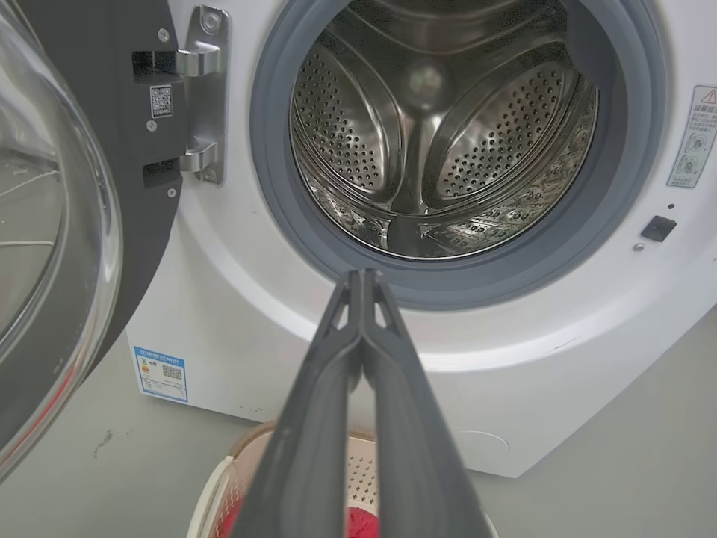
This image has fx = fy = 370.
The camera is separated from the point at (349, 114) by 67 cm.
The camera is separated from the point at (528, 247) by 39 cm.
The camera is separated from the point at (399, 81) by 62 cm.
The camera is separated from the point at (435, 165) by 71 cm.
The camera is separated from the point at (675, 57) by 24 cm.
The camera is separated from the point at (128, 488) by 49 cm.
